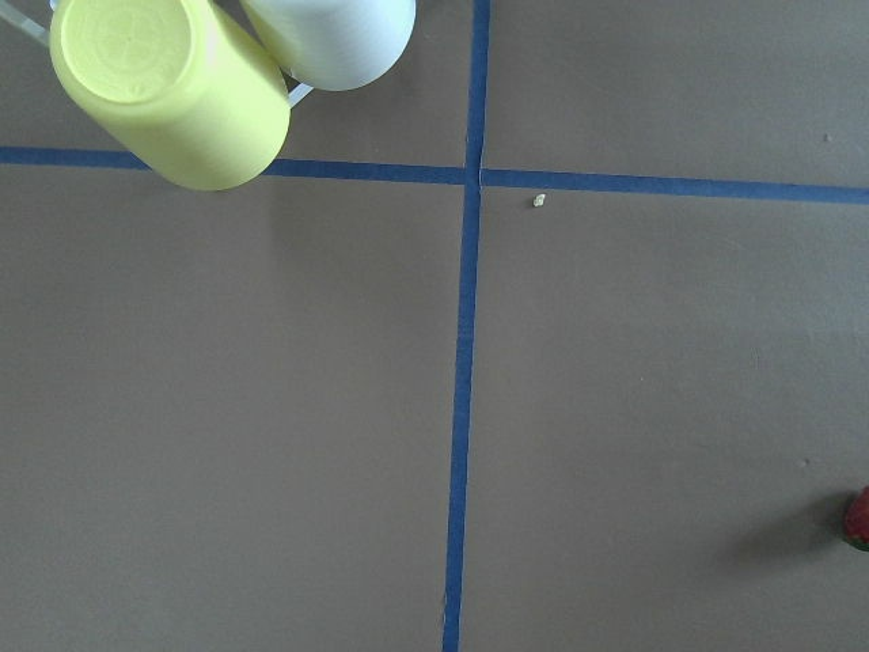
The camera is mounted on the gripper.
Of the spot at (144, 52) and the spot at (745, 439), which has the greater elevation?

spot at (144, 52)

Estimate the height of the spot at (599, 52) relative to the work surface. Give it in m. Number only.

0.000

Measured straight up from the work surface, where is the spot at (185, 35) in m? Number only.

0.157

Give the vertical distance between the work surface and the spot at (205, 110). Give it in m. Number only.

0.145

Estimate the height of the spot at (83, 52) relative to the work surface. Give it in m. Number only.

0.158

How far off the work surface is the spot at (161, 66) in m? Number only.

0.157

